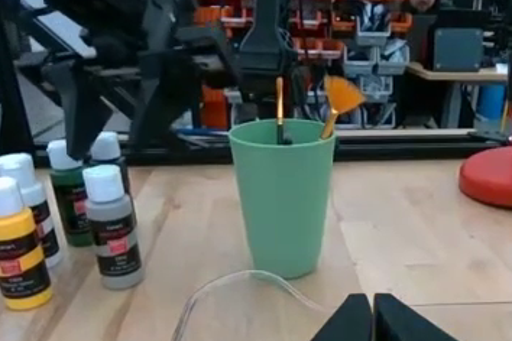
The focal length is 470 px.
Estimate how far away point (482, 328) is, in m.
0.35
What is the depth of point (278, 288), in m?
0.39
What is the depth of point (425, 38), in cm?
212.2
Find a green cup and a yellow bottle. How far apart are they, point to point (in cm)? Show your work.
Green cup: at (284, 172), depth ≈ 35.0 cm
Yellow bottle: at (7, 221), depth ≈ 33.3 cm
Difference in the image plane ≈ 19.9 cm
Depth difference = 35.0 - 33.3 = 1.7 cm
Straight-line distance = sqrt(difference in the image plane^2 + depth difference^2) = sqrt(19.9^2 + 1.7^2) = 20.0 cm
